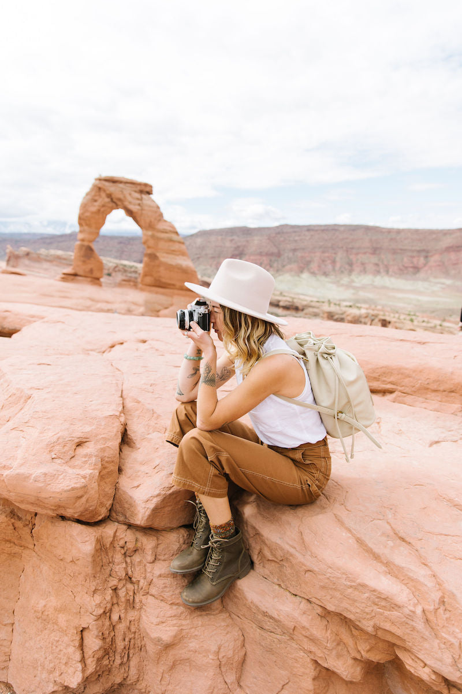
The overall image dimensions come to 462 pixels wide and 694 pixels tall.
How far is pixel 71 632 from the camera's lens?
229cm

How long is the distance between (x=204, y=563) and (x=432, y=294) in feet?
177

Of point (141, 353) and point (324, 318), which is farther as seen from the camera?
point (324, 318)

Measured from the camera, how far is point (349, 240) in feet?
207

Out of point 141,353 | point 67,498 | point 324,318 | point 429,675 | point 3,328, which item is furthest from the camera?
point 324,318

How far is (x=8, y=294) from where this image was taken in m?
14.7

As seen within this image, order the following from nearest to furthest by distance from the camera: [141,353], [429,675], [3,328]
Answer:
[429,675]
[141,353]
[3,328]

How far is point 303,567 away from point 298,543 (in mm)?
111

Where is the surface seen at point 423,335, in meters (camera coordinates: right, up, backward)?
(2.46, 0.15, -5.28)

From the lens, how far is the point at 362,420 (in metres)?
2.18

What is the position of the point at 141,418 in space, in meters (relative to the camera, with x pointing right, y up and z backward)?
(-0.63, -0.50, -2.89)

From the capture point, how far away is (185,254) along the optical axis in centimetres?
1845

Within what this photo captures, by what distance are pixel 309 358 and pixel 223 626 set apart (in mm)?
1567

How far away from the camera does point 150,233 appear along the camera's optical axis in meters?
17.6

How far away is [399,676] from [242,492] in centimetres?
118

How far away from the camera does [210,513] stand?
2.14 meters

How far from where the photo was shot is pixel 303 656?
2105 mm

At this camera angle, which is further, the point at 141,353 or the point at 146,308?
the point at 146,308

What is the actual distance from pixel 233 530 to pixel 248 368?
0.88 m

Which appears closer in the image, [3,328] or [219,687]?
[219,687]

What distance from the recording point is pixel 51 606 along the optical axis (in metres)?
2.34

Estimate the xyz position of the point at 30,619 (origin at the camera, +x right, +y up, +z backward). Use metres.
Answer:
(-1.18, -1.61, -2.42)

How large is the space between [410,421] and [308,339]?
188 cm
